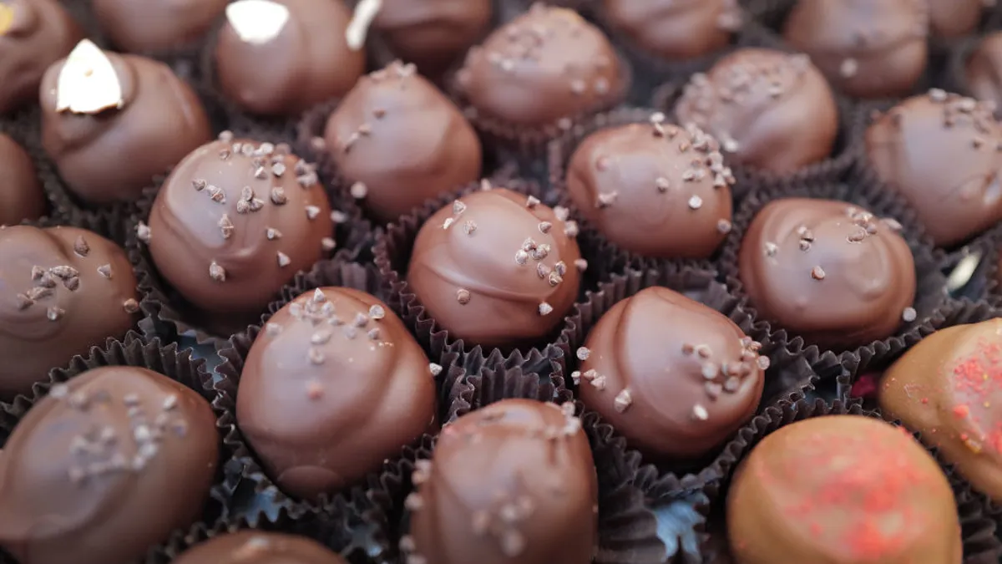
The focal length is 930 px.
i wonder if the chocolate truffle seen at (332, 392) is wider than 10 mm Yes.
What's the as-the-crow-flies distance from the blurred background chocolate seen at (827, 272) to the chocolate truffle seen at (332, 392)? About 8.1 cm.
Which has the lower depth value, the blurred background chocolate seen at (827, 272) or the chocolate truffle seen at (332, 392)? The chocolate truffle.
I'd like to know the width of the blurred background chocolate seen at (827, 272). About 3.1 cm.
